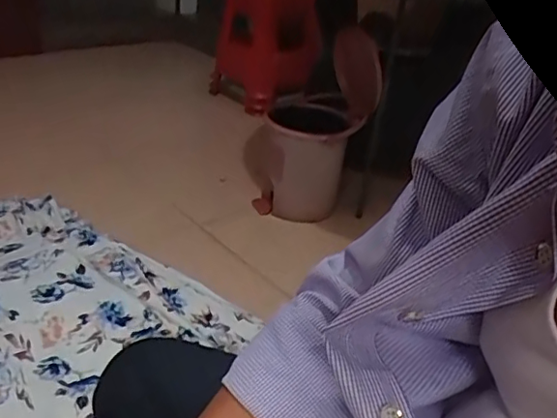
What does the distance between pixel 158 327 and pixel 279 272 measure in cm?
47.9

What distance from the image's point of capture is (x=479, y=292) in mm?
252

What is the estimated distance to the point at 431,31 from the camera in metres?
1.562

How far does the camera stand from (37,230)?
1.264 meters

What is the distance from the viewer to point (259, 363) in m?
0.386

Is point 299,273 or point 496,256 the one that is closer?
point 496,256

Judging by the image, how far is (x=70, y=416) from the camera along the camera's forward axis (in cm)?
95.5

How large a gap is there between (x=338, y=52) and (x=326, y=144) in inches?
9.92

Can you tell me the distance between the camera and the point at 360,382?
0.891ft

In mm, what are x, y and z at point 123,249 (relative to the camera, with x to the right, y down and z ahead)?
(-335, 87, 1209)

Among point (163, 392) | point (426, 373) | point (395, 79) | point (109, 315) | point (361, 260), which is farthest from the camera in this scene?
point (395, 79)

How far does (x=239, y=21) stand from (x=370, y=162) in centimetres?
76.2

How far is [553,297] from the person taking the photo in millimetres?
216

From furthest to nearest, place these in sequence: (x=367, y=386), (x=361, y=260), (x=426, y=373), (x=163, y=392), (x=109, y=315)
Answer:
(x=109, y=315), (x=163, y=392), (x=361, y=260), (x=426, y=373), (x=367, y=386)

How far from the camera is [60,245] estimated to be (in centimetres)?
122.1

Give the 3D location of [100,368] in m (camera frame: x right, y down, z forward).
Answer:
(-0.331, 0.295, 1.040)

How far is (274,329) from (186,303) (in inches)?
30.80

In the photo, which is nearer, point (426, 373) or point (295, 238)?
point (426, 373)

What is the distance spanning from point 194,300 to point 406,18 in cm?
93.8

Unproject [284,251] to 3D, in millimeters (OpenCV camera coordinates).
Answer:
(17, 115, 1534)

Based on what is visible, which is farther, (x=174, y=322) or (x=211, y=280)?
(x=211, y=280)

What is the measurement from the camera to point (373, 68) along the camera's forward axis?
1548 millimetres
